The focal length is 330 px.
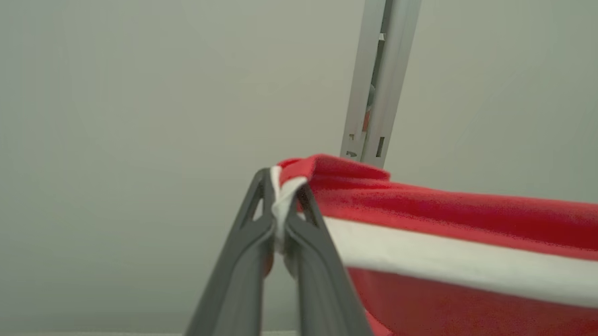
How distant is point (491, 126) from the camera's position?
554 millimetres

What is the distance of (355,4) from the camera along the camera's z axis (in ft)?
1.48

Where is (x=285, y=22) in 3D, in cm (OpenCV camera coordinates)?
(-1.8, -19.8, 44.3)

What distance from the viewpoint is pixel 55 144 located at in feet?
1.44

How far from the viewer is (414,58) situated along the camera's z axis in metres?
0.50

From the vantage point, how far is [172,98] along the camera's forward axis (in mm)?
449

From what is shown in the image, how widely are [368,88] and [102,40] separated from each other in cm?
37.8

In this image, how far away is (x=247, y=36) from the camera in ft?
1.44

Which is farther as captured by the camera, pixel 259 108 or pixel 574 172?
pixel 574 172

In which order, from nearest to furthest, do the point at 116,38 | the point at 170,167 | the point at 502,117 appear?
1. the point at 116,38
2. the point at 170,167
3. the point at 502,117

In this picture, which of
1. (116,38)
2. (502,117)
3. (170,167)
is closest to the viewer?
(116,38)

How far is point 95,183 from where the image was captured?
1.543ft

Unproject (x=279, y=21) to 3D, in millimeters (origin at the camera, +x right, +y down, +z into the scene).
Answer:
(-26, -199, 441)

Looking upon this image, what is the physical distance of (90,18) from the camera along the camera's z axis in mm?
394

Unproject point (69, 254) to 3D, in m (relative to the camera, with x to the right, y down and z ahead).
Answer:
(-0.374, 0.142, 0.501)

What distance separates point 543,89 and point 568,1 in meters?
0.13

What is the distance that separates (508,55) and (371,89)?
0.22m

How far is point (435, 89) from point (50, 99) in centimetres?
55.9

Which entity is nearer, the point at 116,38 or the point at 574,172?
the point at 116,38

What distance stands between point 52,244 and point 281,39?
1.580 ft

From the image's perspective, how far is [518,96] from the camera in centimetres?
54.4

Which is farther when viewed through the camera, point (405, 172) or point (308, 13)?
point (405, 172)

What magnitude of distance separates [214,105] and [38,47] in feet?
0.80
